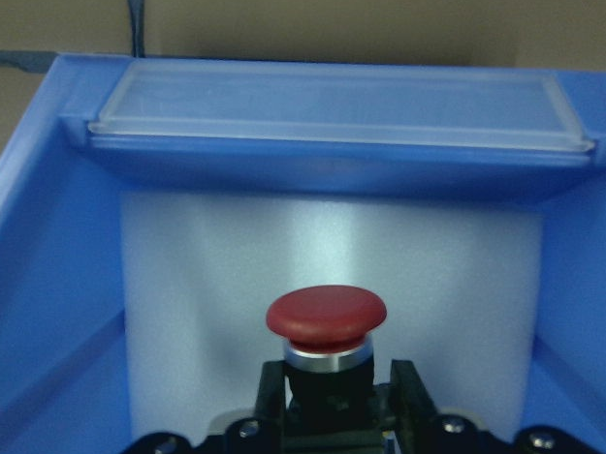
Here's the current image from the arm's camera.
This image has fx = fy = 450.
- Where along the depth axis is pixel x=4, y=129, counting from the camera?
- approximately 21.4 cm
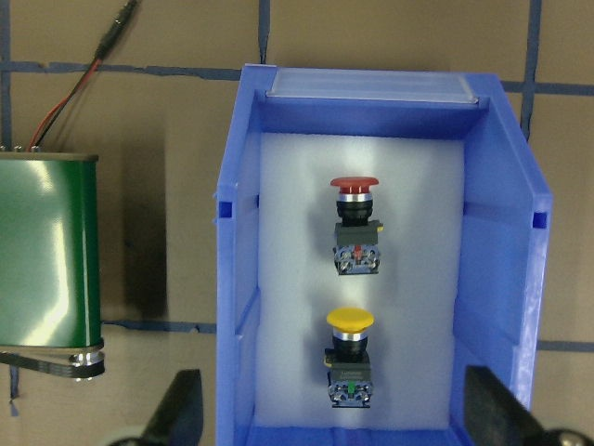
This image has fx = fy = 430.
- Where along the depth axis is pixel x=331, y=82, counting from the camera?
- approximately 33.2 cm
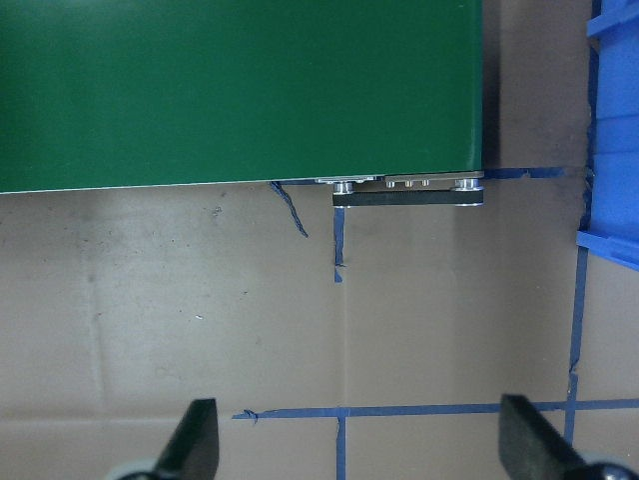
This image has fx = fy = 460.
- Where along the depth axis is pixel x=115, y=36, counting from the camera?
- approximately 35.3 cm
